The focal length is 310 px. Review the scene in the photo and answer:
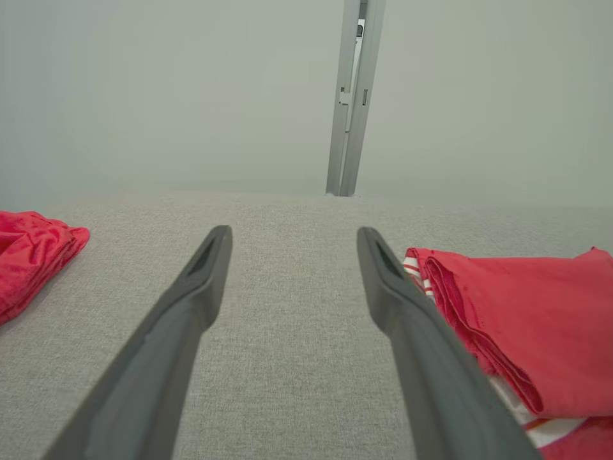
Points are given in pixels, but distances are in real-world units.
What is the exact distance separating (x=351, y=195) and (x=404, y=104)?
25.6cm

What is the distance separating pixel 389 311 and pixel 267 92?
28.02 inches

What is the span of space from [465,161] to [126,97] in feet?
2.791

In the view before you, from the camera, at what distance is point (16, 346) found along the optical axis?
22.8cm

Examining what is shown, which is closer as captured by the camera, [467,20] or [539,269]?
[539,269]

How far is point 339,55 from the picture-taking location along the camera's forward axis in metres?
0.678

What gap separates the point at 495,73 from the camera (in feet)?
2.350

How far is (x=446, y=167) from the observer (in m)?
0.826

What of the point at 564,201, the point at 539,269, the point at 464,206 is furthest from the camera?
the point at 564,201

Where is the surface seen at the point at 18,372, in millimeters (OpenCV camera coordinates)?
(-215, 107, 211)

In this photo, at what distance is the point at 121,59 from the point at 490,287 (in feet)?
2.623

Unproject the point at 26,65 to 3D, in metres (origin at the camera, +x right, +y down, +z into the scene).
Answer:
(-0.639, -0.377, 0.627)

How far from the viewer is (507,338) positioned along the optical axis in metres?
0.236

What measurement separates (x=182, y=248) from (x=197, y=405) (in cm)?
18.2

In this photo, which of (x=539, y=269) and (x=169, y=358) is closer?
(x=169, y=358)

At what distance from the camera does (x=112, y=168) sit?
2.522 feet

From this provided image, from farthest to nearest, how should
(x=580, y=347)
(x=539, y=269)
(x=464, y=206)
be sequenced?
(x=464, y=206)
(x=539, y=269)
(x=580, y=347)

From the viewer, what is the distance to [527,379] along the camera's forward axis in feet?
0.643

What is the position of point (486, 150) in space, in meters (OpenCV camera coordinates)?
(0.454, -0.202, 0.810)

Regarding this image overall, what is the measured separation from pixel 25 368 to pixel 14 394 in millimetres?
21

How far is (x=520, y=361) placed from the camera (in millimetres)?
211

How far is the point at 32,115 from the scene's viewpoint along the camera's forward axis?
683 millimetres
